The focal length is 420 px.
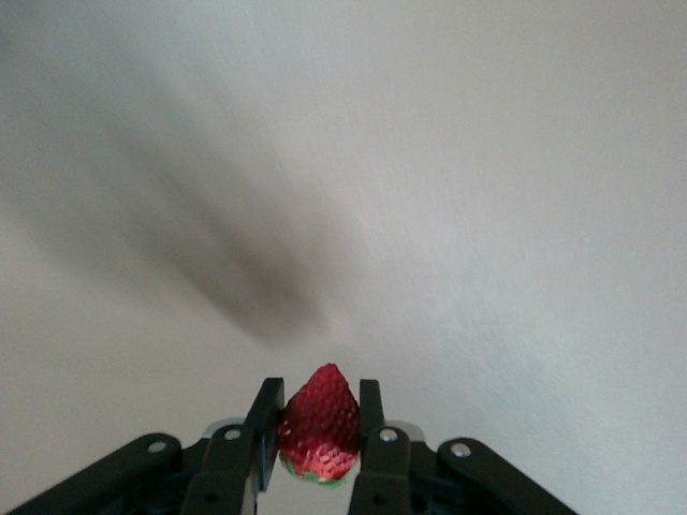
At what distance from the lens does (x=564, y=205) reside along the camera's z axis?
0.20m

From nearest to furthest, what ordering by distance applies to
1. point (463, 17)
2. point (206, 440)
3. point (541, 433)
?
point (206, 440) → point (463, 17) → point (541, 433)

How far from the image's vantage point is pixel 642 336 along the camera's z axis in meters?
0.22

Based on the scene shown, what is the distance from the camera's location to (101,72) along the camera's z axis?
0.17m

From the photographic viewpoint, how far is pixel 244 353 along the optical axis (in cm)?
21.1

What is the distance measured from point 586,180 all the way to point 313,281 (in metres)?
0.14

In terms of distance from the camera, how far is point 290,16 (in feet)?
0.56

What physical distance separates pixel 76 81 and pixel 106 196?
49 mm

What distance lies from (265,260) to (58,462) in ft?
0.53

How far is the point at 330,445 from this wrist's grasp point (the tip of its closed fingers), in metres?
0.03

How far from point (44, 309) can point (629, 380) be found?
12.11 inches

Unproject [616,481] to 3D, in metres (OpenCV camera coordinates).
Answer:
(0.162, 0.132, 0.248)

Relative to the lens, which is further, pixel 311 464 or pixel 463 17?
pixel 463 17

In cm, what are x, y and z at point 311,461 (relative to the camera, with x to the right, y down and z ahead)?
(-1.1, 6.4, 13.2)

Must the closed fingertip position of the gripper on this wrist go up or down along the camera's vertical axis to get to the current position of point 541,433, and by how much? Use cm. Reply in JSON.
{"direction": "down", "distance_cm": 3.6}

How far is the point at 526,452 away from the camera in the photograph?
0.24 meters

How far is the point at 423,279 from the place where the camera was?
206mm

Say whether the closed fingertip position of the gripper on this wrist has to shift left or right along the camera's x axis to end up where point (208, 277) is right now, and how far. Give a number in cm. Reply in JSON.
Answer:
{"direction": "left", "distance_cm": 5.6}

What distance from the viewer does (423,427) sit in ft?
0.75

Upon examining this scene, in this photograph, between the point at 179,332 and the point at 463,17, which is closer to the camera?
the point at 463,17

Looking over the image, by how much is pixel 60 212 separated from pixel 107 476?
5.42 inches

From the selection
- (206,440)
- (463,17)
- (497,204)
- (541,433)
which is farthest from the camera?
(541,433)

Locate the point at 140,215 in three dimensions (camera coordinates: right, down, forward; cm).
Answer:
(-9.5, -2.2, 19.0)

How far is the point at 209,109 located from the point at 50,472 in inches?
8.29

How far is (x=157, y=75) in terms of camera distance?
0.17 metres

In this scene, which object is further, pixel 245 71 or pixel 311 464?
pixel 245 71

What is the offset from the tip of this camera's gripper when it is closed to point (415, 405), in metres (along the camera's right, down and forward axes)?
(0.048, 0.015, 0.061)
